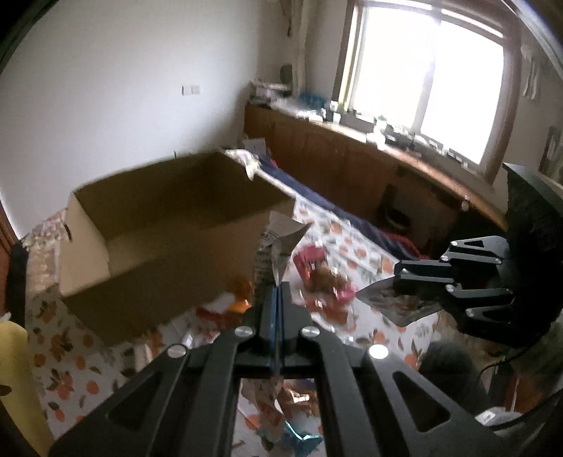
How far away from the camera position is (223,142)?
6.668ft

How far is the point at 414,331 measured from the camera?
290 mm

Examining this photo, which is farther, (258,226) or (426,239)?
(426,239)

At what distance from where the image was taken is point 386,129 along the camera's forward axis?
1.378 m

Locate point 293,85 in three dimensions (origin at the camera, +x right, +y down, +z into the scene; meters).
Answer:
(0.139, -1.415, 1.716)

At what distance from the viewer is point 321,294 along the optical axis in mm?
320

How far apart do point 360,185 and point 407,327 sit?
50.25 inches

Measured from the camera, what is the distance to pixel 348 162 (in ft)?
4.631

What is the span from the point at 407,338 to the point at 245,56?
231.2cm

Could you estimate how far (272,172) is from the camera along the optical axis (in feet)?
4.005

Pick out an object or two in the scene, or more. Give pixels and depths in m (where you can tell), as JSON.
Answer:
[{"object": "open cardboard box", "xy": [169, 242]}, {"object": "orange packet", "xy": [241, 296], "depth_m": 0.314}, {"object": "wooden cabinet", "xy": [352, 168], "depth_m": 1.411}, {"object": "white snack pouch", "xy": [277, 246]}]

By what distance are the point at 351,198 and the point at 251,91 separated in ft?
4.793

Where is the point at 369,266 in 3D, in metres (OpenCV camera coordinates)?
(0.178, 0.065, 0.400)

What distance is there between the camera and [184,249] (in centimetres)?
19.9

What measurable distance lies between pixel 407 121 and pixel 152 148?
216.5 centimetres

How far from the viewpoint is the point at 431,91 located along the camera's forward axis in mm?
1064

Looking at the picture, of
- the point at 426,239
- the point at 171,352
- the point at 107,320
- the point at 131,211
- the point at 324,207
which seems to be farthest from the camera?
the point at 426,239

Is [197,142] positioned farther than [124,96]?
Yes
